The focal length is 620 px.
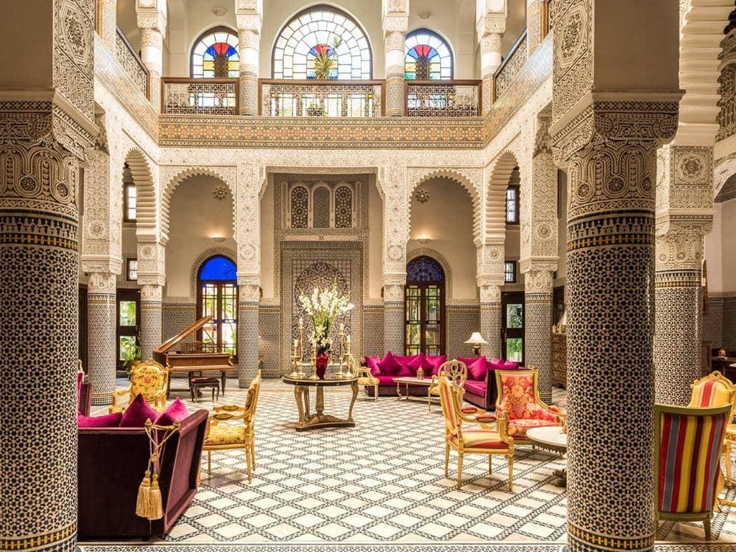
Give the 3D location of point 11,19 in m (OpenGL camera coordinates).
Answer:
(-1.84, 1.33, -3.09)

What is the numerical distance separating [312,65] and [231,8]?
7.41 feet

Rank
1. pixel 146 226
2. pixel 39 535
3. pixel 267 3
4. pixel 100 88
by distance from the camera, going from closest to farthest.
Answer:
1. pixel 39 535
2. pixel 100 88
3. pixel 146 226
4. pixel 267 3

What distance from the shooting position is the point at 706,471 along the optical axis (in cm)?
385

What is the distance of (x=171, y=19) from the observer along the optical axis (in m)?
13.6

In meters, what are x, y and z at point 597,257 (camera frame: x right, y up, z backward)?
(1.20, 0.10, -3.35)

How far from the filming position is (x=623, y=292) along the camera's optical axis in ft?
10.8

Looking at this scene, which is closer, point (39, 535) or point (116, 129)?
point (39, 535)

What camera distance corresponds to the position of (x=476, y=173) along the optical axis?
11834 mm

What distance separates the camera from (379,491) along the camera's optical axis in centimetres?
500

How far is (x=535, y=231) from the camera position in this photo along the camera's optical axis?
369 inches

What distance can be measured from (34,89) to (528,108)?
760cm

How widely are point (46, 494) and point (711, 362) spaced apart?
12011mm

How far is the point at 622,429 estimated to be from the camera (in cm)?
326

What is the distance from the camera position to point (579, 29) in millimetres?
3508

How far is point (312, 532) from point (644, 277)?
2.57 m

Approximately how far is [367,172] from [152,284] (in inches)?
182

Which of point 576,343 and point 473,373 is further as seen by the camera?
point 473,373

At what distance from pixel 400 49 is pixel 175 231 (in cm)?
614

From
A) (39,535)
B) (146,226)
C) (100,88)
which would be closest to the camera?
(39,535)

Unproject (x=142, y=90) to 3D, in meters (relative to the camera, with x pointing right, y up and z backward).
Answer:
(-3.99, 3.29, -10.74)

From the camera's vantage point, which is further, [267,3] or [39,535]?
[267,3]

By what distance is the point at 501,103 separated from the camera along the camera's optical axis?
10659 mm
